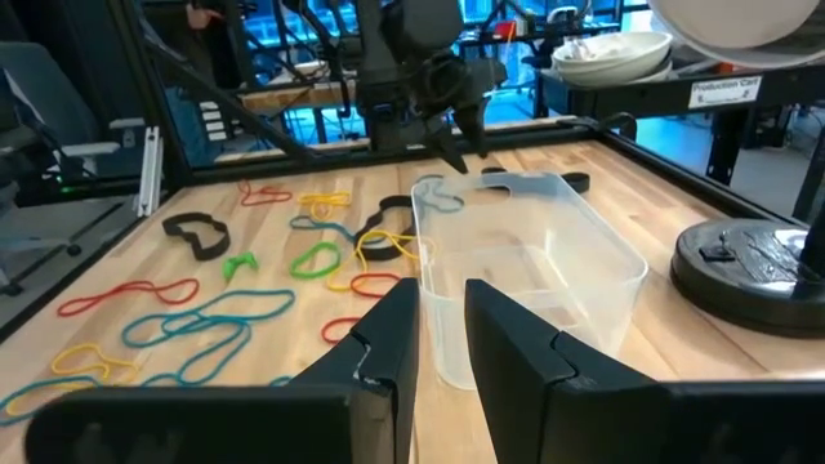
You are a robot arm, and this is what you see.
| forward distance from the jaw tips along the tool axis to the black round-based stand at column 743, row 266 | 19.3 centimetres |
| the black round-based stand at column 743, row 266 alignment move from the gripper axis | right 24.4 centimetres, down 8.2 centimetres |
